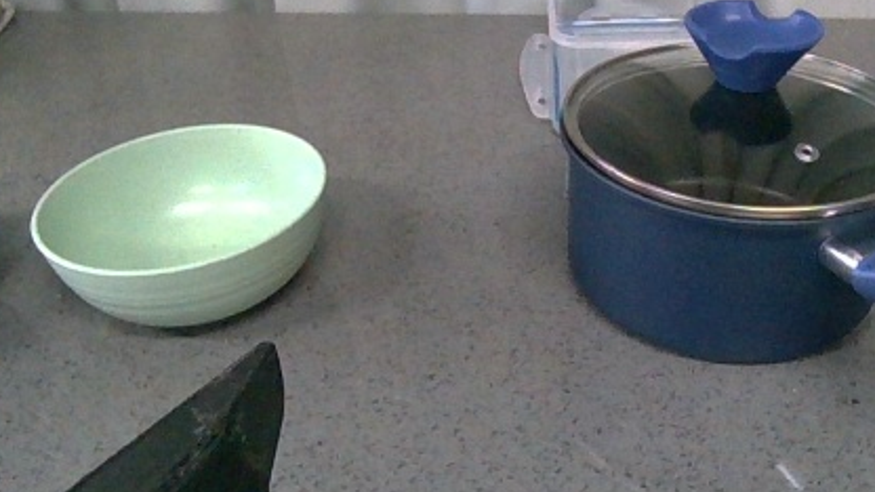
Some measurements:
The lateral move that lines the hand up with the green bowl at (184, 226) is 20.6 centimeters to the left.
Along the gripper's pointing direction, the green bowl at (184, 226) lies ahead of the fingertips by 30.8 centimeters.
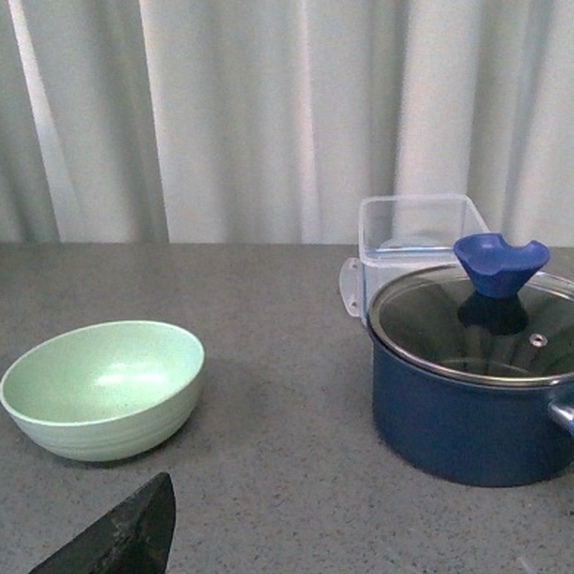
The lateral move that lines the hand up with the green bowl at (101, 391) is 20.9 centimeters to the left.
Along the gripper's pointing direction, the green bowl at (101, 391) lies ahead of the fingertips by 30.7 centimeters.
